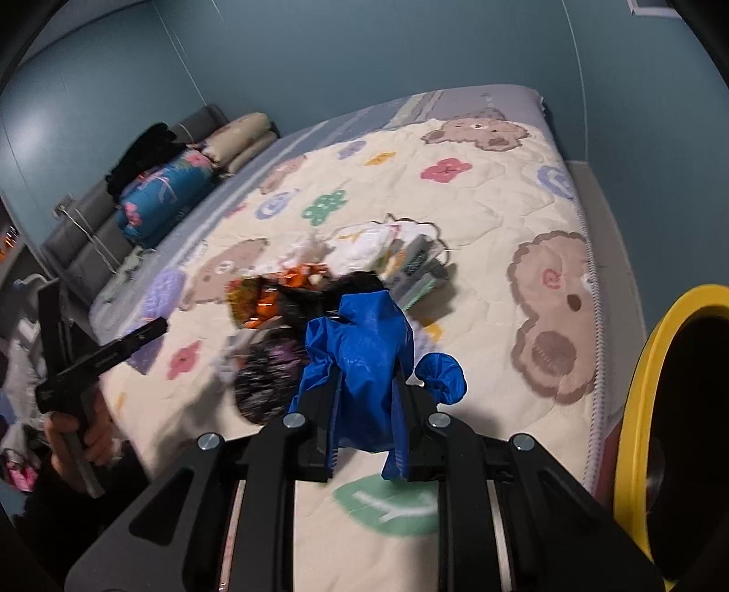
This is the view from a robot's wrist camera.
How far is pixel x=508, y=410 away from the blue glove @ x=364, y=363?
(1) 10.4 in (2) 4.8 in (3) 2.2 in (4) 1.0 in
2
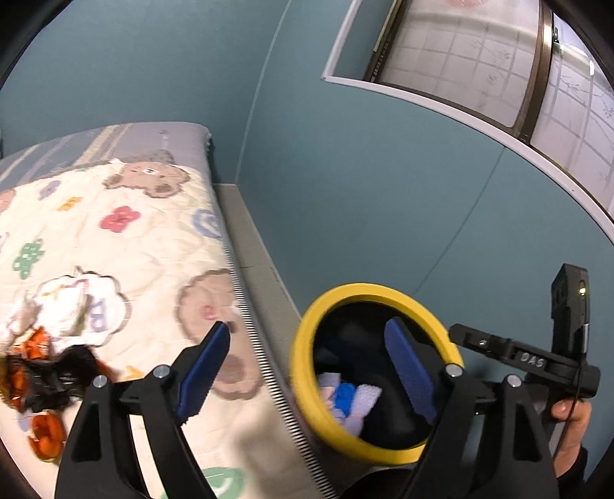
How far is the blue scrap @ x=347, y=397 away from the bear-print quilt @ x=127, y=238?
(1) 14.0 in (2) 20.2 in (3) 9.7 in
2
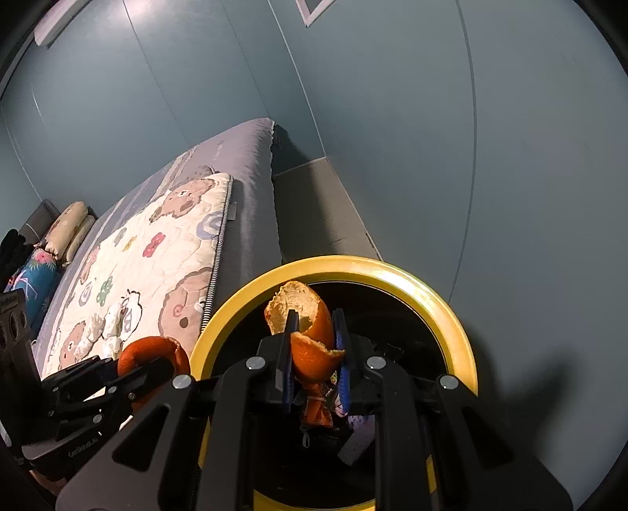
How far is pixel x=474, y=212 away from pixel x=166, y=99?
(1) 198.5 in (2) 70.4 in (3) 118.2 in
2
